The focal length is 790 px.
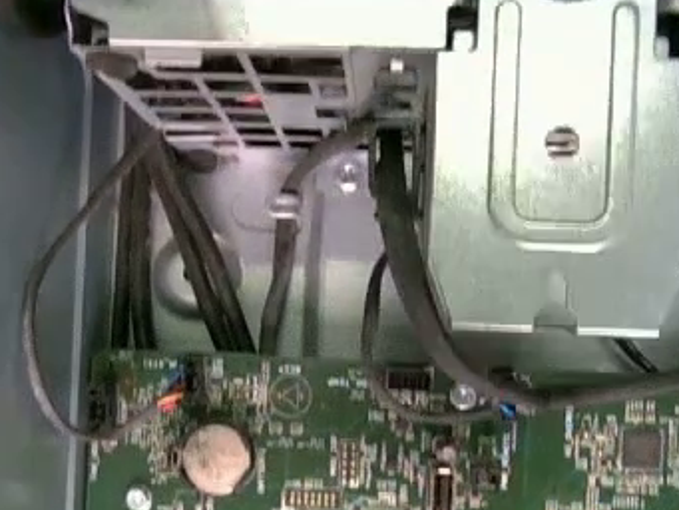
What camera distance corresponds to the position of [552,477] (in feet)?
0.730

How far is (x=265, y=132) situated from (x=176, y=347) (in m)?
0.075

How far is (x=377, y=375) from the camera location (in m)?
0.227

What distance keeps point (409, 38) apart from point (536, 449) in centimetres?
12.6

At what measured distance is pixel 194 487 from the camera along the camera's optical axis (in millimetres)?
227

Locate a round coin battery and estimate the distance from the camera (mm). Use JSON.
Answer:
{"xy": [218, 455], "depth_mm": 223}

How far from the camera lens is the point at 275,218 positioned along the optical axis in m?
0.249

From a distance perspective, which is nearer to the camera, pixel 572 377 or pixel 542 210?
pixel 542 210

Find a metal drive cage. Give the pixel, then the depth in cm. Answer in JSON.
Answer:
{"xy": [558, 148], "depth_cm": 15.1}

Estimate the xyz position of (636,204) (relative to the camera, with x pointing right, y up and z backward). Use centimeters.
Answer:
(5.5, 0.9, -14.8)

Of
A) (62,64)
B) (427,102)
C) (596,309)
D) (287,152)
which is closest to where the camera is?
(596,309)

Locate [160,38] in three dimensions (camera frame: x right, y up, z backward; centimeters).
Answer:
(-3.5, 4.2, -15.9)

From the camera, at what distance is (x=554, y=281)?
0.485 ft

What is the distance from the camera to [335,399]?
0.749 feet

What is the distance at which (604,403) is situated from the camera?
217 mm

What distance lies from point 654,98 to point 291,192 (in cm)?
12.1

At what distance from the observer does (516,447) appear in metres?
0.224

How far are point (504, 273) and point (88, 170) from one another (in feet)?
0.442

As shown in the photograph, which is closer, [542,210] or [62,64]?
[542,210]
